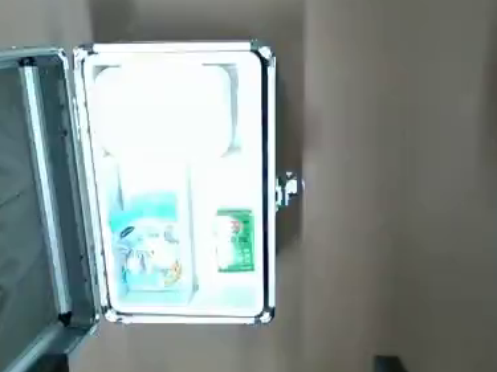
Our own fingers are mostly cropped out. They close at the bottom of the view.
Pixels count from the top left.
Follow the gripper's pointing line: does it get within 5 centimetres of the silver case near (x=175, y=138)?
No
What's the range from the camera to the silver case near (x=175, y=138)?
It's about 43.4 centimetres away.
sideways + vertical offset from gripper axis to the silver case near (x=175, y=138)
It's 6.0 centimetres left and 6.4 centimetres up.
